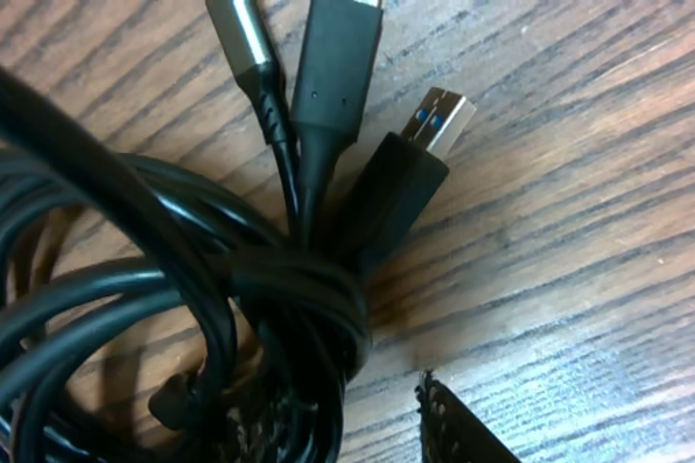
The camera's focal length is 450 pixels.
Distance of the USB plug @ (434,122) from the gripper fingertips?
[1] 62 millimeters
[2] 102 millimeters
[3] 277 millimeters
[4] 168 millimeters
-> 1
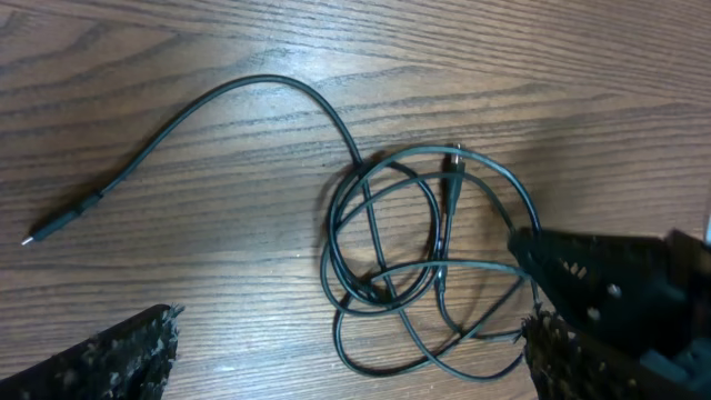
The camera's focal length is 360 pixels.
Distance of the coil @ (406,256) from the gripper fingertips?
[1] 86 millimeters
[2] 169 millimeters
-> 2
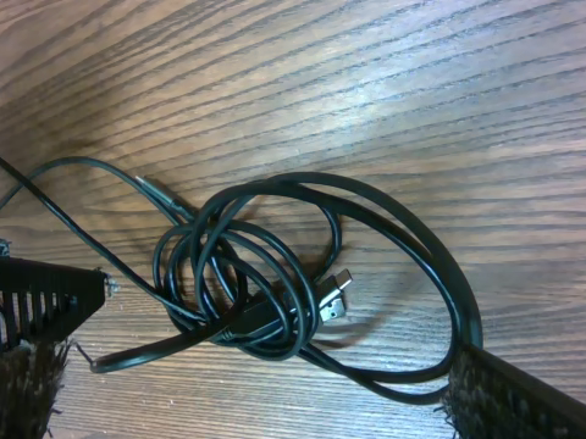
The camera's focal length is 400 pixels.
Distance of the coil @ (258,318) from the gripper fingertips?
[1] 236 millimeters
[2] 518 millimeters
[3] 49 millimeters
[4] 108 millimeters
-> 4
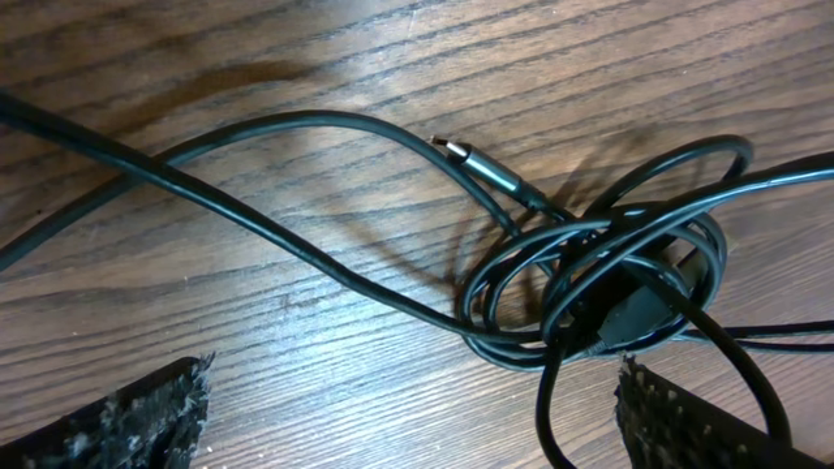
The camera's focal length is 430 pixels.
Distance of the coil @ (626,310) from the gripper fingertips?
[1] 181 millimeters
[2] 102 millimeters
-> 2
